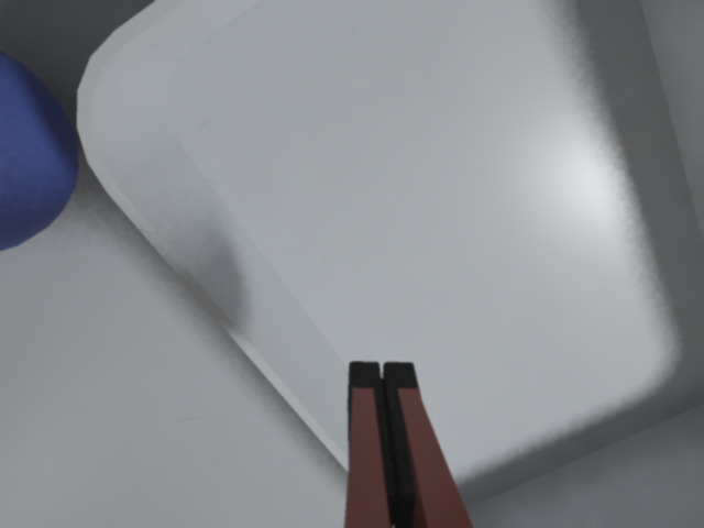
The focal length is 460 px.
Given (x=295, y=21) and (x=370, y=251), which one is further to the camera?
(x=370, y=251)

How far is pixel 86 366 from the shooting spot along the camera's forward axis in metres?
0.172

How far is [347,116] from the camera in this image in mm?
138

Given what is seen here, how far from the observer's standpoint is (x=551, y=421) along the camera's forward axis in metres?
0.196

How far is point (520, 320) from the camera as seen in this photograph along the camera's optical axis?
173 mm

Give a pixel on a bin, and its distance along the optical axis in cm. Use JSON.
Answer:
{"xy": [441, 223], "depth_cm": 15.5}

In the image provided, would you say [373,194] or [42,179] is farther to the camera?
[373,194]

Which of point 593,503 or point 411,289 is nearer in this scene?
point 411,289

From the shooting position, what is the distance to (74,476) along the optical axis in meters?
0.195

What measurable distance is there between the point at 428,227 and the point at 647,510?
14.2cm

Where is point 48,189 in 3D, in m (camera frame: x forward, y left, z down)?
(0.111, 0.074, -0.018)

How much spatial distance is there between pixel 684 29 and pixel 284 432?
191 mm

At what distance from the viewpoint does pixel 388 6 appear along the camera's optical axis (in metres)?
0.126

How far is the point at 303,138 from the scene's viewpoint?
0.459ft

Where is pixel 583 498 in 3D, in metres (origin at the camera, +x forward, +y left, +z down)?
(0.193, -0.098, 0.099)

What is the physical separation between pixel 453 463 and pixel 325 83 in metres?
0.166

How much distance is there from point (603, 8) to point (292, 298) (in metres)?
0.129

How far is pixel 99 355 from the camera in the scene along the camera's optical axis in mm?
171
